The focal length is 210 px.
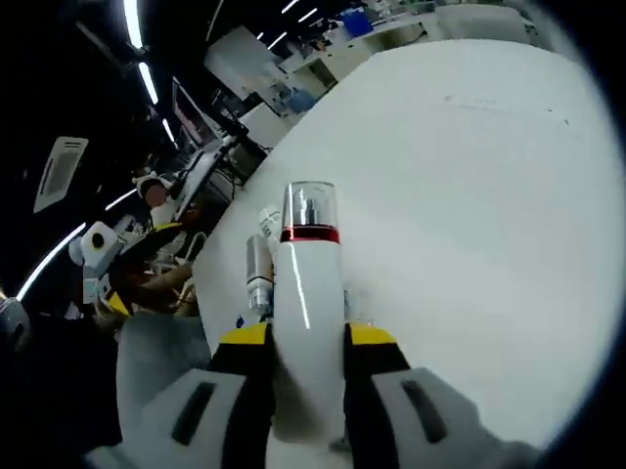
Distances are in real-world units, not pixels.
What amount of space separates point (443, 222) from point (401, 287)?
0.249 ft

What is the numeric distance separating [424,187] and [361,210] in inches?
3.26

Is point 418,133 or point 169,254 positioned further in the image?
point 169,254

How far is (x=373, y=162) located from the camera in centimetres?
27.6

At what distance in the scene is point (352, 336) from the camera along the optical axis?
0.285 feet

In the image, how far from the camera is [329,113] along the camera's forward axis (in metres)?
0.48

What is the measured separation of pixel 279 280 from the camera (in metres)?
0.10

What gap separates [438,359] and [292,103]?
3742mm

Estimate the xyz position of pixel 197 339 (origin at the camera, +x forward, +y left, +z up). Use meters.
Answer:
(0.318, 0.222, -0.207)

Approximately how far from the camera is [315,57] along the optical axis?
2.21 m

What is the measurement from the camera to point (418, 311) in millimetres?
147

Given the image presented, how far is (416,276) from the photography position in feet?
0.54

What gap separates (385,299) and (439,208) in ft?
0.35

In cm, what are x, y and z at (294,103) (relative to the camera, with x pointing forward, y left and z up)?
(300.9, 27.3, 224.1)

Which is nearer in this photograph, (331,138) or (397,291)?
(397,291)

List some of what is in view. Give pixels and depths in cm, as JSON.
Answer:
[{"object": "white pump bottle", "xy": [308, 293], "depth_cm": 9.2}]

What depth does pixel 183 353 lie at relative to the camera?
0.27 m

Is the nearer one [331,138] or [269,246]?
[269,246]
